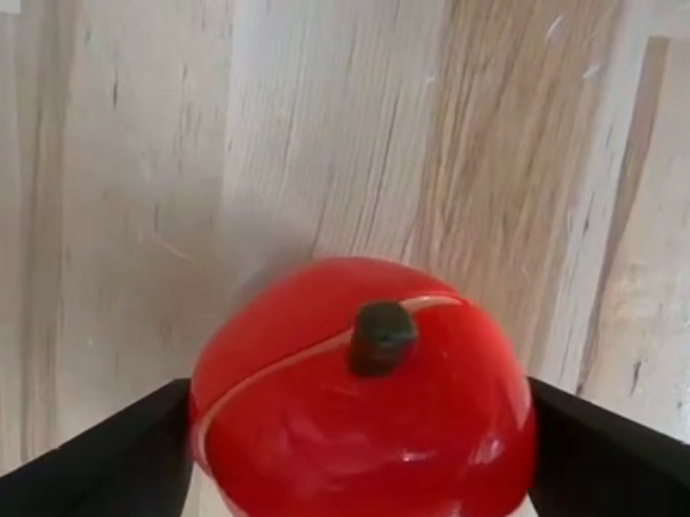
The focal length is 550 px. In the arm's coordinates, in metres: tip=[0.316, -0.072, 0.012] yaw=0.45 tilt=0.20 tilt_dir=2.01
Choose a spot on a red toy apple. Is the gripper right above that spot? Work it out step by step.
Red toy apple: at (360, 416)
Going straight down, the gripper lands at: (359, 400)
Error right in the image: about -0.002 m
Error up in the image: about 0.007 m (measured in the arm's xy plane; from this camera angle, the point appears below the landing spot)
Image right, in the arm's axes = (cos(yaw), sin(yaw)) = (cos(0.45), sin(0.45)) = (0.900, 0.435)
Image up, in the arm's axes = (-sin(yaw), cos(yaw)) = (-0.435, 0.900)
Move = error right * image right + error up * image up = -0.002 * (0.900, 0.435) + 0.007 * (-0.435, 0.900) = (-0.005, 0.005) m
Target = tip + move = (0.316, -0.072) + (-0.005, 0.005) = (0.311, -0.067) m
Distance to move = sqrt((-0.005)^2 + 0.005^2) = 0.007 m
Lined up (within 0.02 m)? 0.007 < 0.02, so yes
